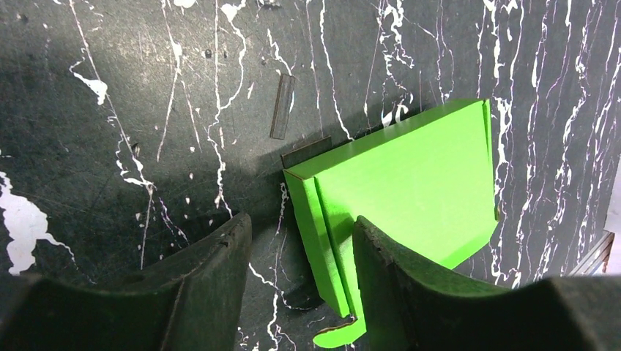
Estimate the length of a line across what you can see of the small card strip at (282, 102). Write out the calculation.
True size ≈ 3.0 cm
Opposite edges: (276, 138), (288, 75)
Size in pixels = √((288 − 276)² + (138 − 75)²) = 64 px
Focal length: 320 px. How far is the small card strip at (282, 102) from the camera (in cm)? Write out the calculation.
Distance from the camera = focal length × true size / size in pixels = 320 × 3.0 / 64 = 15.0 cm
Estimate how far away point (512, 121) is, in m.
0.28
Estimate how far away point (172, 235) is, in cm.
13.3
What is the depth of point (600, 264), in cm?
61.2
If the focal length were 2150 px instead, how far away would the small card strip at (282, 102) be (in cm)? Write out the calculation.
Distance from the camera = focal length × true size / size in pixels = 2150 × 3.0 / 64 = 100.8 cm
